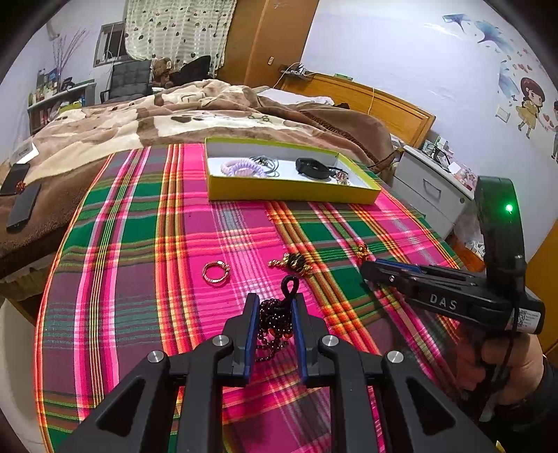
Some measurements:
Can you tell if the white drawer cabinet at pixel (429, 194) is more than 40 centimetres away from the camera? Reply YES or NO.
YES

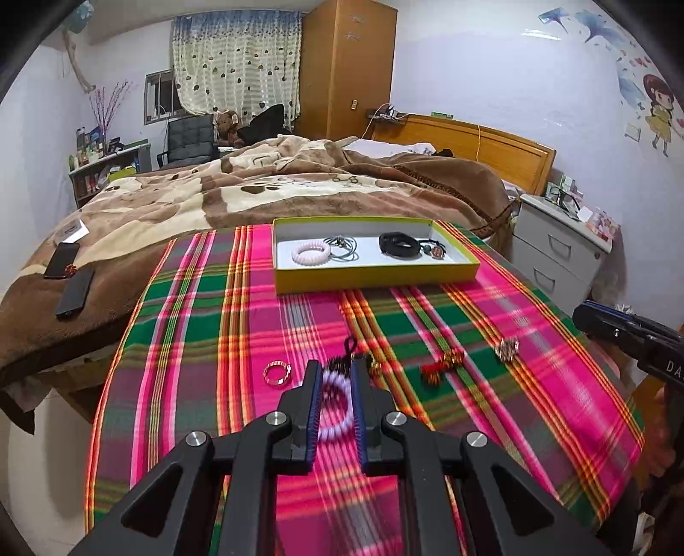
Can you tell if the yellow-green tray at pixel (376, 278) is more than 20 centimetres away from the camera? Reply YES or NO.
YES

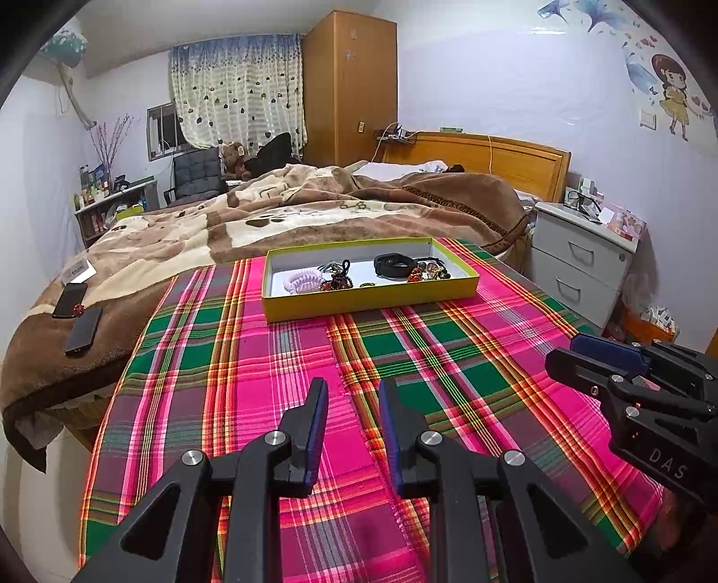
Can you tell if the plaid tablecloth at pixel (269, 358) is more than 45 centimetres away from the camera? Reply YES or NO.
NO

